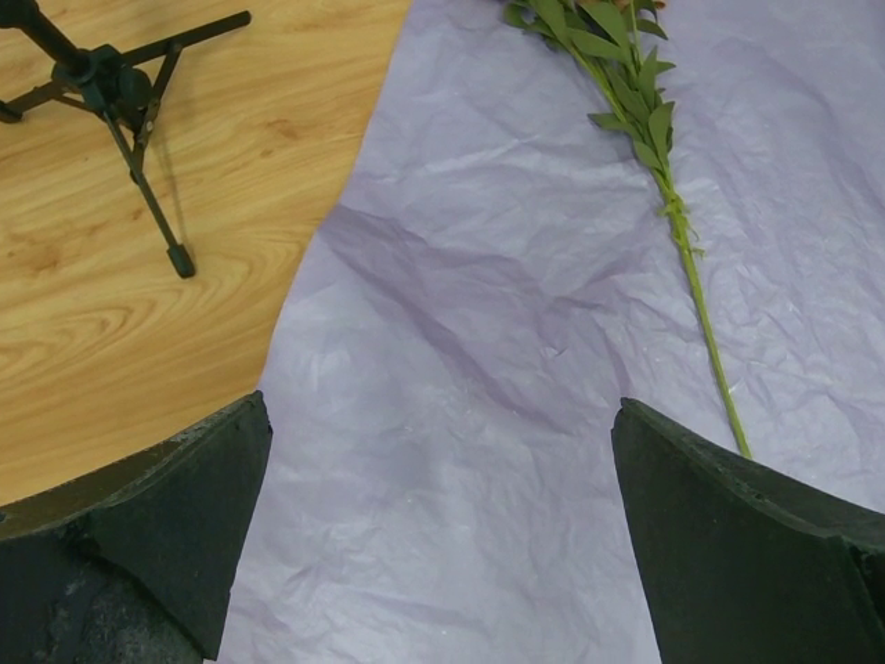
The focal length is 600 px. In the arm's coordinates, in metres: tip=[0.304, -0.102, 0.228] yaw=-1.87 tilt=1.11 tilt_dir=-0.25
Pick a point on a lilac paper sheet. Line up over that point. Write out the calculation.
Lilac paper sheet: pixel (486, 314)
Where the gripper would land: (470, 440)
Error right in the image ≈ 0.009 m
Error up in the image ≈ 0.074 m
Image right, in the arm's axes = (cos(yaw), sin(yaw)) = (cos(-1.87), sin(-1.87)) = (-0.295, -0.956)
Image up, in the arm's axes = (-sin(yaw), cos(yaw)) = (0.956, -0.295)
Move = error right × image right + error up × image up = 0.009 × (-0.295, -0.956) + 0.074 × (0.956, -0.295) = (0.068, -0.030) m
Goal = tip + move = (0.304, -0.102) + (0.068, -0.030) = (0.372, -0.132) m
Length of the move = √(0.068² + (-0.030)²) = 0.074 m
Lined up already (within 0.02 m)? 0.074 ≥ 0.02, so no
